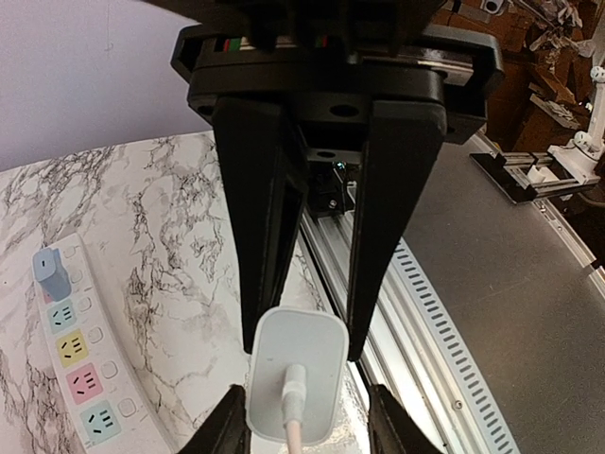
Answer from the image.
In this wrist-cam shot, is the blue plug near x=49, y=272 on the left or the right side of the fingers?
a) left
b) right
a) left
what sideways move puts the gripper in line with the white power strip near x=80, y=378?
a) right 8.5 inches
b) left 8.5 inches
b) left 8.5 inches
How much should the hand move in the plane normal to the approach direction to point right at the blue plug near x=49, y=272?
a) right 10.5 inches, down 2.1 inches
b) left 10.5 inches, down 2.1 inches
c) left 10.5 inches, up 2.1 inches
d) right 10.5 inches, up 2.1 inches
b) left 10.5 inches, down 2.1 inches
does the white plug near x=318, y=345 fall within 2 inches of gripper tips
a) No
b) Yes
b) Yes
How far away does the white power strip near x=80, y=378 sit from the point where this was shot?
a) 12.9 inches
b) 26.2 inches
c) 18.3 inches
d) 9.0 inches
d) 9.0 inches
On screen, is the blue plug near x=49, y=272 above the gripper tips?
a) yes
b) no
a) yes
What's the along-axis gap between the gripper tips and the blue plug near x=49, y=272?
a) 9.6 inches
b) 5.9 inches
b) 5.9 inches
